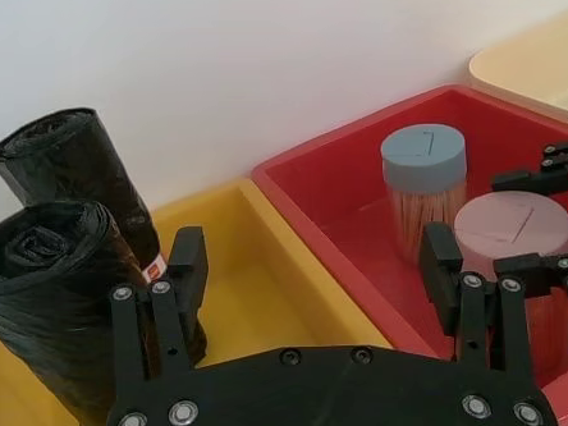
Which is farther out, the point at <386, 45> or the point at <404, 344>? The point at <386, 45>
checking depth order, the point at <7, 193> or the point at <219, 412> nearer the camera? The point at <219, 412>
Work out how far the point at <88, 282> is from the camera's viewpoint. 5.7 inches
